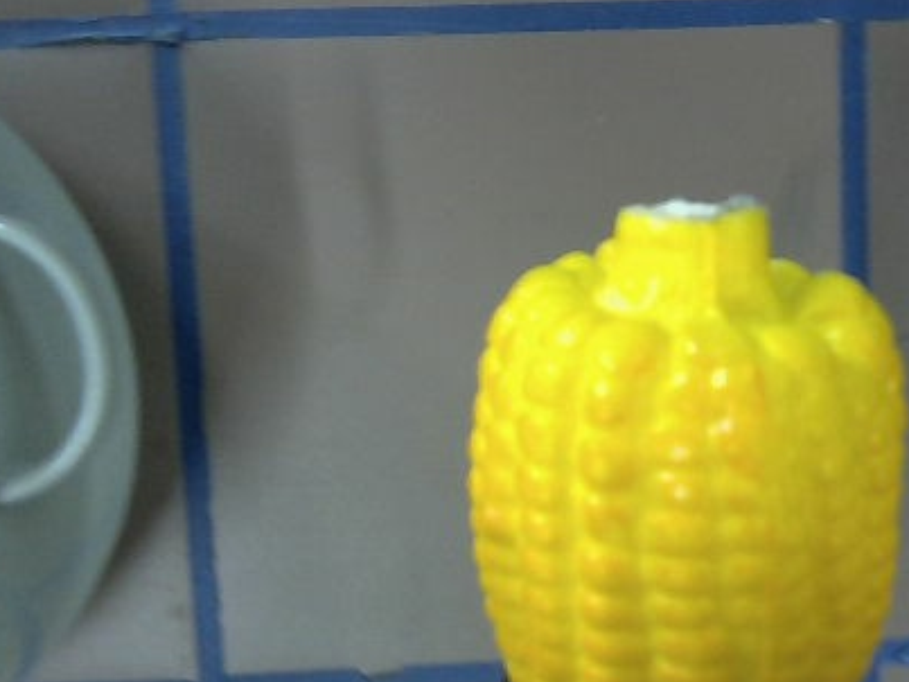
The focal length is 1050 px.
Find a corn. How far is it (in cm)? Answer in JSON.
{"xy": [686, 446], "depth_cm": 9.9}
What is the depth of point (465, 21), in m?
0.365
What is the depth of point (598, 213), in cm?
37.3
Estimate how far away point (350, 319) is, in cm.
37.4
